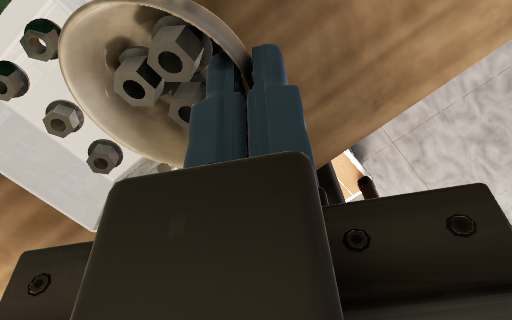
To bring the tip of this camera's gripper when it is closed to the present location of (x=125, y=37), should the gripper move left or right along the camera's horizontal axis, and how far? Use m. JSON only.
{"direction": "left", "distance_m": 0.053}

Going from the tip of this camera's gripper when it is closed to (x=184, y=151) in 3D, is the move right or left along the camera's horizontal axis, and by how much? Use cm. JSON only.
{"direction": "left", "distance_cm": 3.3}

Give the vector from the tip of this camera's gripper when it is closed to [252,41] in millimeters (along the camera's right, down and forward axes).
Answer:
(-2, -118, 337)

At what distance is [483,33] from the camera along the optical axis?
0.499 metres

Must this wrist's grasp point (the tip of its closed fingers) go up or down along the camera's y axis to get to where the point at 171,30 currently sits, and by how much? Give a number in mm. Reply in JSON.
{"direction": "up", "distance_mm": 18}

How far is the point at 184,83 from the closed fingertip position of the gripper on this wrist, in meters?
0.035

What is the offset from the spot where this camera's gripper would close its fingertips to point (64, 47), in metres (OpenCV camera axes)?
(-0.071, -0.011, -0.005)

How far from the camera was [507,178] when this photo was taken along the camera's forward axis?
1791 mm

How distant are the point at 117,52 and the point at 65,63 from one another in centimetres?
2.3

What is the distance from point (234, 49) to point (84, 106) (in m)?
0.080

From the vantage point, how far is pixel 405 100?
54.7cm

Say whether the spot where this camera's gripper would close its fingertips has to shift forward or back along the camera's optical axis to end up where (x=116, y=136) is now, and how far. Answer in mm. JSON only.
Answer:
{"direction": "forward", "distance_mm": 29}

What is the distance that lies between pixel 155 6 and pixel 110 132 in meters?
0.076

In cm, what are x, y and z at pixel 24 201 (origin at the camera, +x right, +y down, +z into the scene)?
(-36.7, 6.6, 61.7)

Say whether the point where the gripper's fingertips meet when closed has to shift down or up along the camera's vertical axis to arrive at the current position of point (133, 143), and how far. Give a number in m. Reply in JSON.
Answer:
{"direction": "down", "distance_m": 0.024}

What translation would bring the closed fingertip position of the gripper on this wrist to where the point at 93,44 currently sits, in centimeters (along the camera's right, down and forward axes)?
(-6.6, -1.6, 0.8)

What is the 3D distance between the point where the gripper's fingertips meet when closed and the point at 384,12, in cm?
39.1

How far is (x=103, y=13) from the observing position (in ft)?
0.491

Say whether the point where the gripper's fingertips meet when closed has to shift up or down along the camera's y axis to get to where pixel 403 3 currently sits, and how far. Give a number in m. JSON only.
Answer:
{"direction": "up", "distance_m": 0.158}

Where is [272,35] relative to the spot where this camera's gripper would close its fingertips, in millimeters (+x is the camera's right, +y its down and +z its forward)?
(23, -124, 334)
